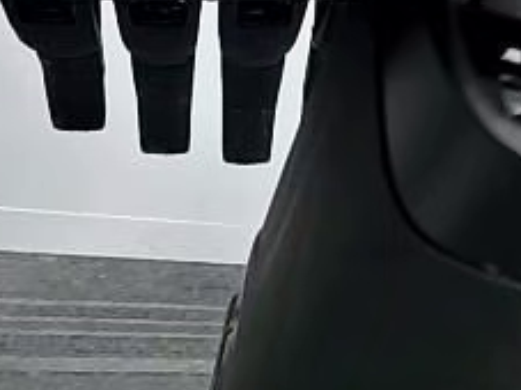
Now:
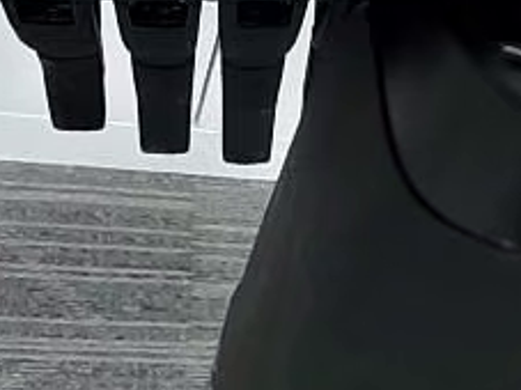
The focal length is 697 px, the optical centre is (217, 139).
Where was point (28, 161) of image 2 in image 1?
out of view
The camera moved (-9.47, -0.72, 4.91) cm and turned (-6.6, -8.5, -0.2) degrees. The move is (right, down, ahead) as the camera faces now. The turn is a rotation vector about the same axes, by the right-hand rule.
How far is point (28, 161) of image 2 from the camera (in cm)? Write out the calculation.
Match in image 1: out of view, so can't triangulate
Depth ≈ 57.3 cm
